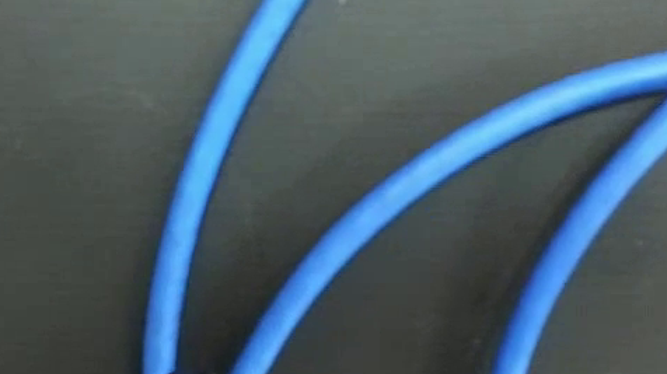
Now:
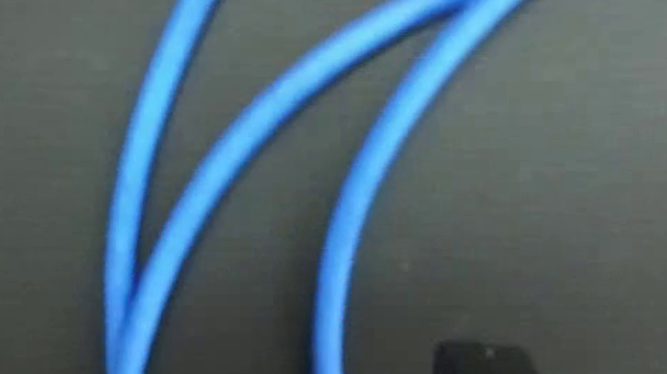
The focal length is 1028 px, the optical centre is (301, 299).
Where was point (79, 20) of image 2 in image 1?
[125, 50]
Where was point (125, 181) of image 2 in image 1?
[172, 234]
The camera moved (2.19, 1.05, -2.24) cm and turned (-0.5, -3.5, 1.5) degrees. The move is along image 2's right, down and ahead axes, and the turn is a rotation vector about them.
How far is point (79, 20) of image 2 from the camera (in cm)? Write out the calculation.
Same point in image 1: (125, 50)
Lens distortion: small
Without the rotation = (125, 50) rotated by (0.5, 3.5, -1.5) degrees = (182, 47)
Disparity in x = 182 - 79 = 103 px
Pixels from centre = 182 - 301 = -119 px
Depth = (focal length * move right - pixels from centre * move ahead) / disparity = (1028 * 2.19 - (-119) * (-2.24)) / 103 = (2251.32 - 266.56) / 103 = 1984.76 / 103 = 19.3 cm
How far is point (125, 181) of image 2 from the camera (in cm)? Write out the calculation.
Same point in image 1: (172, 234)
Lens distortion: small
Without the rotation = (172, 234) rotated by (0.5, 3.5, -1.5) degrees = (234, 228)
Disparity in x = 234 - 125 = 109 px
Pixels from centre = 234 - 301 = -67 px
Depth = (focal length * move right - pixels from centre * move ahead) / disparity = (1028 * 2.19 - (-67) * (-2.24)) / 109 = (2251.32 - 150.08) / 109 = 2101.24 / 109 = 19.3 cm
